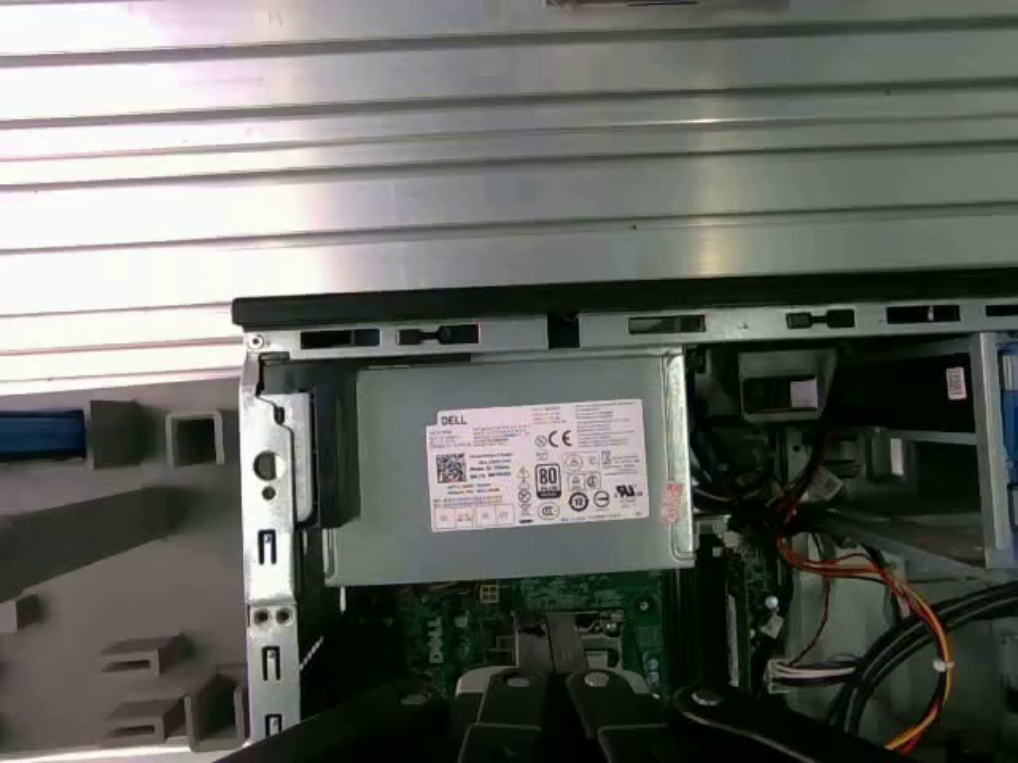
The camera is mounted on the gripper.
Operator: Compared to 200 mm, is the power supply at pixel (511, 471) wider?
(A) No
(B) Yes
Robot: A
Operator: How big is the power supply at pixel (511, 471) along its longest side?
(A) 237 mm
(B) 116 mm
Robot: B
